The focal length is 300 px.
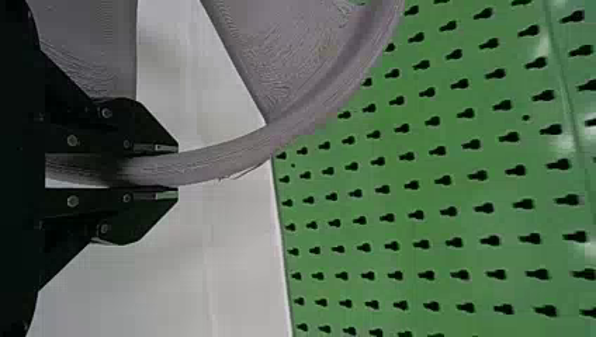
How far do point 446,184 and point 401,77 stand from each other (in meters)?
0.199

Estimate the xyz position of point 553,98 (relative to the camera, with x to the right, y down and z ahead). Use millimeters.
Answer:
(362, -104, 428)

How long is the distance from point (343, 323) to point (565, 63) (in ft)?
1.775

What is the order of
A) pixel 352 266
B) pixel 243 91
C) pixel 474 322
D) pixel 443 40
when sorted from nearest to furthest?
pixel 474 322, pixel 443 40, pixel 352 266, pixel 243 91

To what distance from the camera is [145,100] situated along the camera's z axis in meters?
0.413

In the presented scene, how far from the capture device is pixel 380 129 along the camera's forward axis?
21.42 inches

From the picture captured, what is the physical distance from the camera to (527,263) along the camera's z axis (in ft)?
1.413

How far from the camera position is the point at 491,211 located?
461 millimetres

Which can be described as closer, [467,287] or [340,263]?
[467,287]

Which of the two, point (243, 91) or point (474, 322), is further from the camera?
point (243, 91)

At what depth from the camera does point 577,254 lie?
405 mm

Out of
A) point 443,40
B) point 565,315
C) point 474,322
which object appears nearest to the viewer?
point 565,315

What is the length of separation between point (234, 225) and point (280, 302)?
19.9cm

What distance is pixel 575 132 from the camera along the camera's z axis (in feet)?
1.351

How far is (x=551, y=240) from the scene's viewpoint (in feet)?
1.375

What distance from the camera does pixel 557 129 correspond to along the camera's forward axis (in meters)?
0.428

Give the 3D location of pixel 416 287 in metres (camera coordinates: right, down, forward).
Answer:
(0.195, 0.193, 0.503)

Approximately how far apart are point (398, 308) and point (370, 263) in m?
0.086

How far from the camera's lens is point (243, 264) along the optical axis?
20.75 inches

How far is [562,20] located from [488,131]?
17.7 cm

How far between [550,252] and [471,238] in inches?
3.82

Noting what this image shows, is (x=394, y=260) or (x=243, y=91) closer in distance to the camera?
(x=394, y=260)

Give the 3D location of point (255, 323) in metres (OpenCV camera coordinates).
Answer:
(-0.078, 0.267, 0.528)
